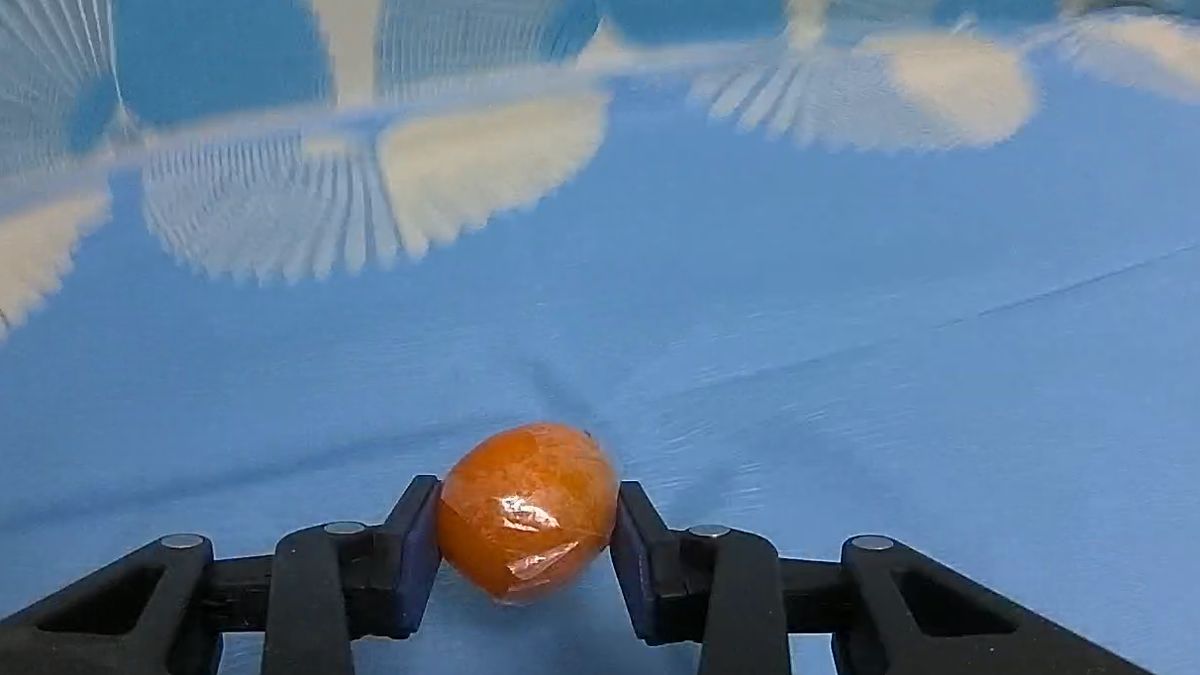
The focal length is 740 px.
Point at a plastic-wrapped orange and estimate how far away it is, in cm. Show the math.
Pixel: (526, 510)
Edge pixels: (471, 450), (585, 564)
Apparent size = √((585 − 471)² + (564 − 450)²) = 161 px
Actual size ≈ 3.0 cm
Depth = focal length × actual size / apparent size = 740 × 3.0 / 161 = 13.8 cm
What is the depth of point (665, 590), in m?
0.093
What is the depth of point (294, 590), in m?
0.078
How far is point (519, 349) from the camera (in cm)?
25.3
